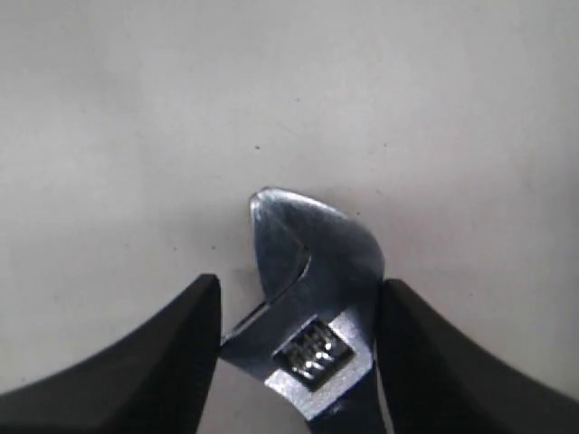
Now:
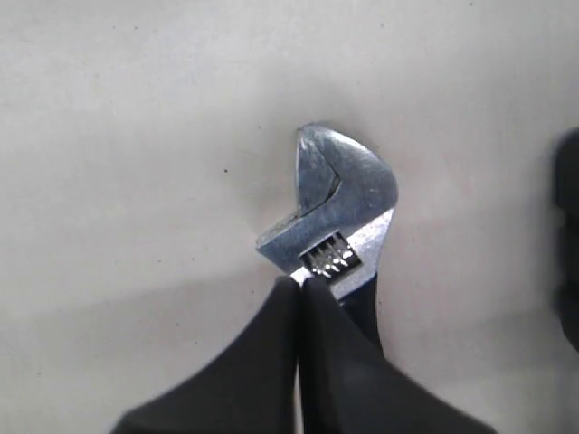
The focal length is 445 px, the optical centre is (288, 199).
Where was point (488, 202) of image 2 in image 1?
[544, 196]
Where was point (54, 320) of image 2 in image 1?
[42, 307]
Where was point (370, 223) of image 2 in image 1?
moved
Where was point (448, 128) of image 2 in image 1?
[497, 110]
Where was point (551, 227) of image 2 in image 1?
out of view
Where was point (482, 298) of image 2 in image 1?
[540, 312]
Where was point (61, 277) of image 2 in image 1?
[56, 255]
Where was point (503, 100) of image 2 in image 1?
[557, 83]
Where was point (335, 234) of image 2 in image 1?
moved
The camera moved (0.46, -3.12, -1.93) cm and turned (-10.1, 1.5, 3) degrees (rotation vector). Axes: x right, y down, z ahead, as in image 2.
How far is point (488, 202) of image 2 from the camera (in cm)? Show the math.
Same point in image 1: (544, 196)
Lens distortion: small
With the camera's turn undone = (544, 196) rotated by (10.1, -1.5, -3) degrees = (531, 104)
Parallax in y = 104 - 202 = -98 px
Pixels from centre = 104 - 199 = -95 px
Depth = (focal length · move down - pixels from centre · move ahead) / parallax = (445 · (-3.12) - (-95) · (-1.93)) / (-98) = (-1388.4 - 183.35) / (-98) = -1571.75 / (-98) = 16.0 cm
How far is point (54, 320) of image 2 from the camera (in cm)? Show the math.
Same point in image 1: (42, 307)
Lens distortion: small
With the camera's turn undone = (42, 307) rotated by (10.1, -1.5, -3) degrees = (38, 240)
Parallax in y = 240 - 320 = -80 px
Pixels from centre = 240 - 199 = 41 px
Depth = (focal length · move down - pixels from centre · move ahead) / parallax = (445 · (-3.12) - 41 · (-1.93)) / (-80) = (-1388.4 - (-79.13)) / (-80) = -1309.27 / (-80) = 16.4 cm
